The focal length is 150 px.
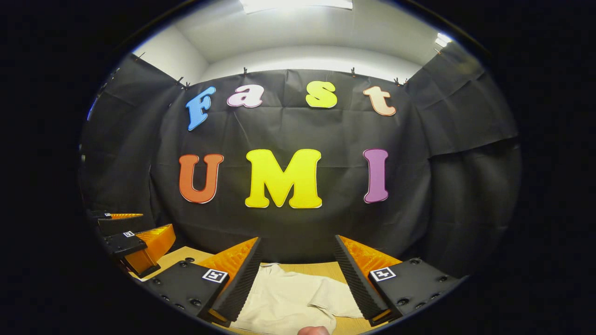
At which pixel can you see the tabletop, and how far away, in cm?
(307, 269), 56.7 cm

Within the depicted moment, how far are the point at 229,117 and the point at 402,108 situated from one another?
1159 mm

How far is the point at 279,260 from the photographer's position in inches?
25.22

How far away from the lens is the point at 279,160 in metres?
0.722

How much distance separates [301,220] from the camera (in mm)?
673

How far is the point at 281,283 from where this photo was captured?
1.398 ft

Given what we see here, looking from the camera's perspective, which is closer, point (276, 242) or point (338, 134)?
point (276, 242)

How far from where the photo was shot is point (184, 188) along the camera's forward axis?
2.244ft

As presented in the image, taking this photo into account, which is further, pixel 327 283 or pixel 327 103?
pixel 327 103

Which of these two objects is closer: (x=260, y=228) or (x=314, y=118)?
(x=260, y=228)

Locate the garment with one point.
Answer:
(288, 302)

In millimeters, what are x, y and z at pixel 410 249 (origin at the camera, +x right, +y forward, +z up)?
(703, 610, -556)

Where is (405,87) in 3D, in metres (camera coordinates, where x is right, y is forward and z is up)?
(0.916, 0.826, 0.818)

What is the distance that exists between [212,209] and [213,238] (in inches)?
7.75

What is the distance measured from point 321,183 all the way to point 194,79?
1607 mm

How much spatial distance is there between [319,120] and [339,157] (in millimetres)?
267

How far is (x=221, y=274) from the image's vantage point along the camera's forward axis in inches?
2.40

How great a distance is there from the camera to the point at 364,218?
26.84 inches

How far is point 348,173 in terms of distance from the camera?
28.01 inches
